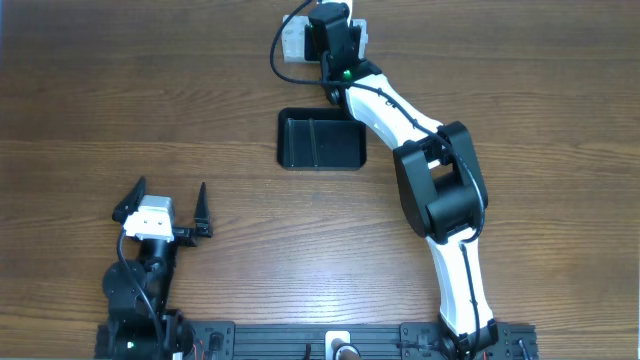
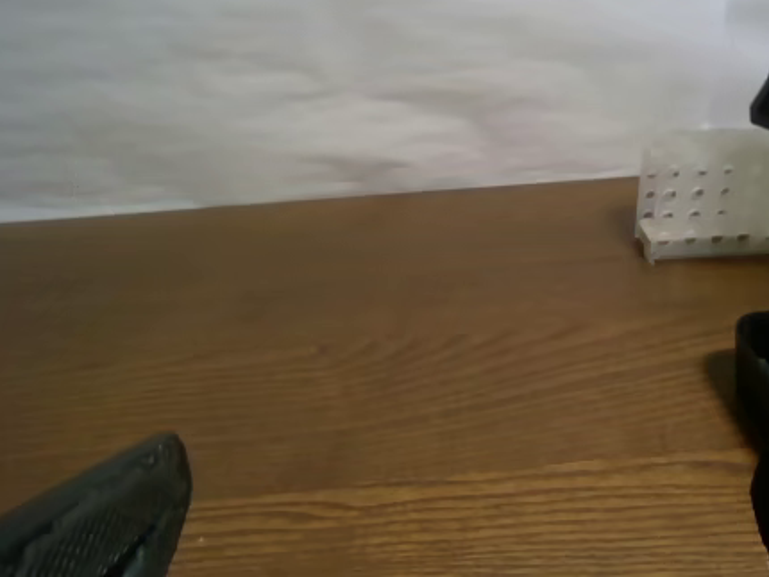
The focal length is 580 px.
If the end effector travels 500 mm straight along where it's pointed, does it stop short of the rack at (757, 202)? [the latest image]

no

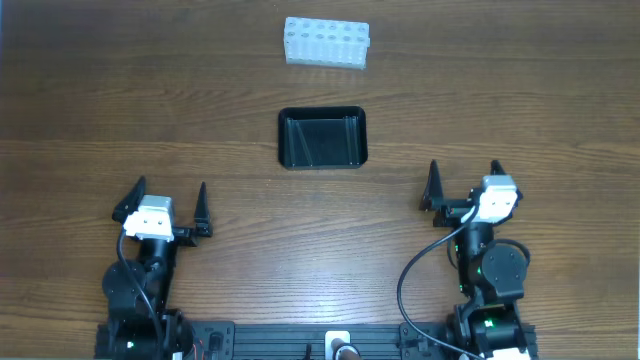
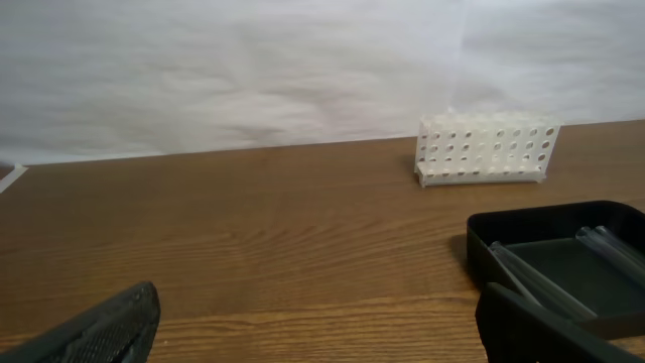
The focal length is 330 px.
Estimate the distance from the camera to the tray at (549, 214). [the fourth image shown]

approx. 348 mm

